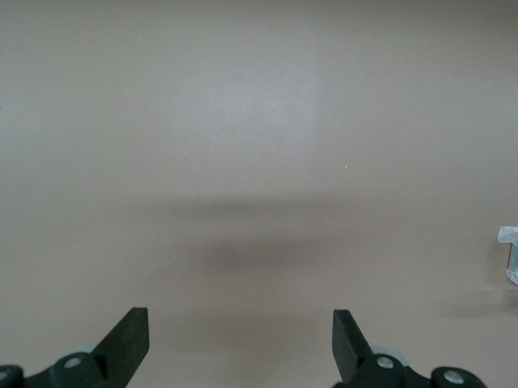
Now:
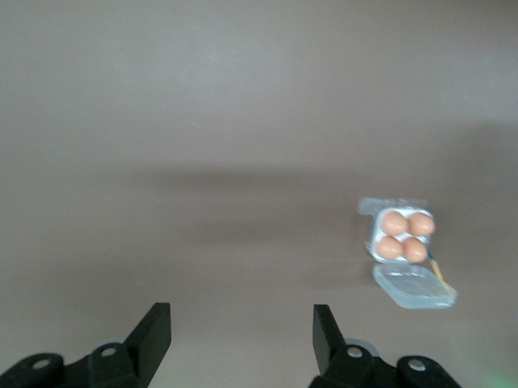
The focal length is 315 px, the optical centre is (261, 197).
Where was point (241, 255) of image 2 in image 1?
[383, 285]
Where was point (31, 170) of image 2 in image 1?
[206, 212]
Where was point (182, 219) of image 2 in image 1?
[331, 251]
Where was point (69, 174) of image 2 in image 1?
[237, 214]
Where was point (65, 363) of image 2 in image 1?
on the gripper
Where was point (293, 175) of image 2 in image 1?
[433, 207]
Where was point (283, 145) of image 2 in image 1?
[425, 179]
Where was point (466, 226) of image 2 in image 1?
out of view
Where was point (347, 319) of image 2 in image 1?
[489, 351]
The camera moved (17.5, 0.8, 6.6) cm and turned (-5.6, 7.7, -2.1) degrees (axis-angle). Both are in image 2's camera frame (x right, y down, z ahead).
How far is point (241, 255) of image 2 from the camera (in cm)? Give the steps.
In image 1: (383, 285)
Lens distortion: small
Corrected for the turn = (383, 285) rotated by (5.6, -7.7, 2.1) degrees = (332, 253)
Shift in x = 332 - 241 = 91 px
Pixels from centre = 332 - 261 = 71 px
Depth = (focal length * move right - pixels from centre * move ahead) / shift = (315 * 17.5 - 71 * 6.6) / 91 = (5512.5 - 468.6) / 91 = 5043.9 / 91 = 55.4 cm
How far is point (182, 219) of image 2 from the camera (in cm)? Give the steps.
In image 1: (331, 251)
Lens distortion: small
Corrected for the turn = (331, 251) rotated by (5.6, -7.7, 2.1) degrees = (286, 221)
Shift in x = 286 - 182 = 104 px
Pixels from centre = 286 - 261 = 25 px
Depth = (focal length * move right - pixels from centre * move ahead) / shift = (315 * 17.5 - 25 * 6.6) / 104 = (5512.5 - 165) / 104 = 5347.5 / 104 = 51.4 cm
